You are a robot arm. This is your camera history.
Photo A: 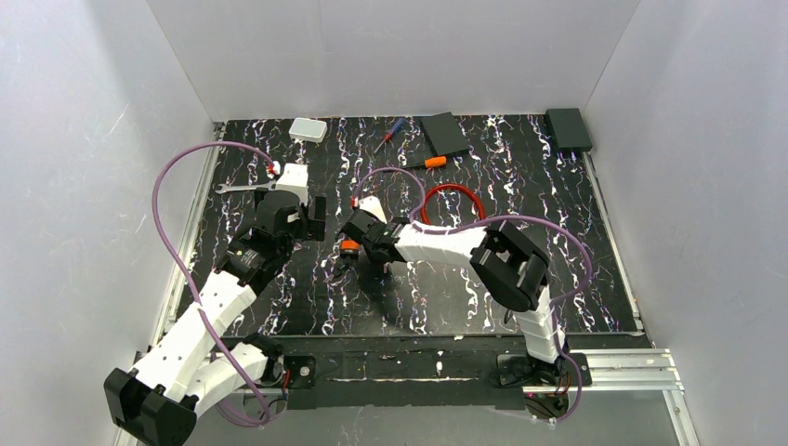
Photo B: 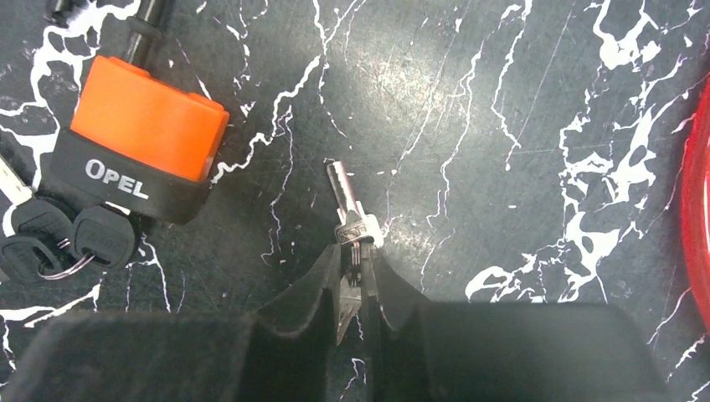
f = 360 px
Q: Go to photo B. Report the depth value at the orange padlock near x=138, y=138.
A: The camera is 11.3 centimeters from the orange padlock near x=138, y=138.
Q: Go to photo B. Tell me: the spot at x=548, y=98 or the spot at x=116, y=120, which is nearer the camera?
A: The spot at x=116, y=120 is nearer the lens.
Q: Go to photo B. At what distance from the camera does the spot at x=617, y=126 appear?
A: I'd estimate 14.9 centimeters.
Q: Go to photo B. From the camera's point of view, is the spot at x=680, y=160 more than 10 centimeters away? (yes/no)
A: Yes.
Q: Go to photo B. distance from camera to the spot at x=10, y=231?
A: 13.9 centimeters, roughly.
